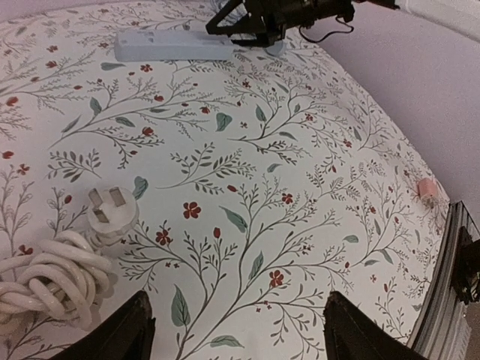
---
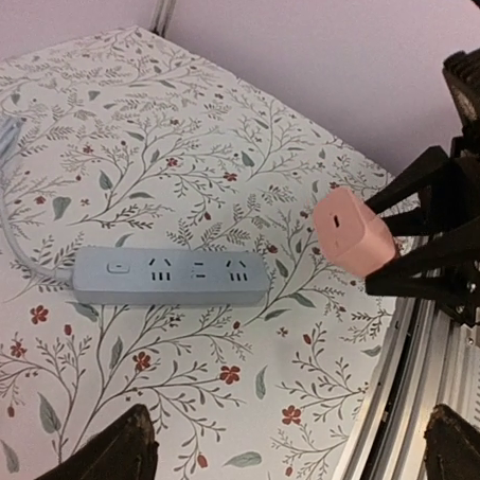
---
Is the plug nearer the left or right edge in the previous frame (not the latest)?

Left

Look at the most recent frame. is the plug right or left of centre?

Right

